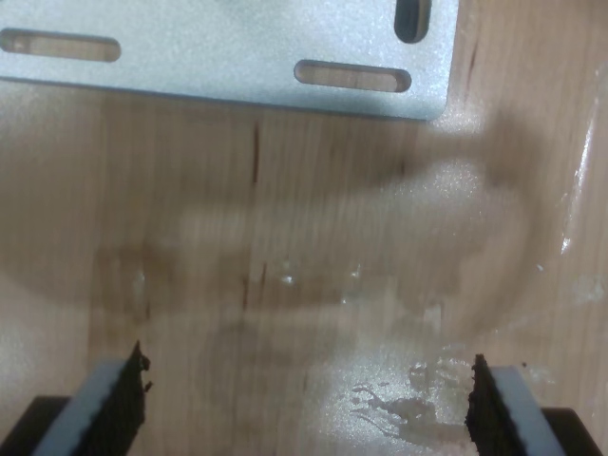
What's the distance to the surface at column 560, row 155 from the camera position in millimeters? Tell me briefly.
Around 169 mm.

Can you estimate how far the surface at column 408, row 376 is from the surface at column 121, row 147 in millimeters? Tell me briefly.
108 mm

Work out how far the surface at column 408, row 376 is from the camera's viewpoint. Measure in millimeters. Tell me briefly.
I'd estimate 178 mm.

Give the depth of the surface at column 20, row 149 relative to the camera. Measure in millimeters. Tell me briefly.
Estimated at 161 mm.

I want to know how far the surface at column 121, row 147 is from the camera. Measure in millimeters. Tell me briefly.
It's roughly 162 mm from the lens.

